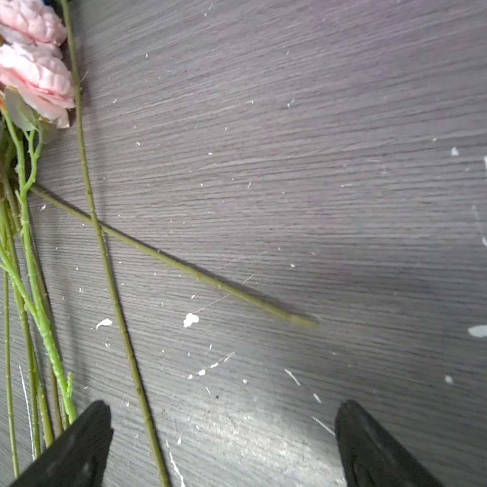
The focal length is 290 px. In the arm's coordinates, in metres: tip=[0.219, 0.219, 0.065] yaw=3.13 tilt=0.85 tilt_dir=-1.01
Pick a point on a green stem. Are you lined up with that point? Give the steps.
Green stem: pixel (68, 20)
Spot straight below the gripper: (282, 380)
Error right in the picture ≈ -0.209 m
Error up in the picture ≈ 0.311 m
Picture right, in the arm's axes = (cos(yaw), sin(yaw)) = (cos(3.13), sin(3.13)) = (-1.000, 0.012)
Picture up, in the arm's axes = (-sin(yaw), cos(yaw)) = (-0.012, -1.000)
Move = error right · picture right + error up · picture up = -0.209 · (-1.000, 0.012) + 0.311 · (-0.012, -1.000) = (0.205, -0.314) m
Goal = tip + move = (0.219, 0.219) + (0.205, -0.314) = (0.424, -0.095) m
Distance to move = √(0.205² + (-0.314)²) = 0.375 m
Lined up (within 0.02 m)? 0.375 ≥ 0.02, so no
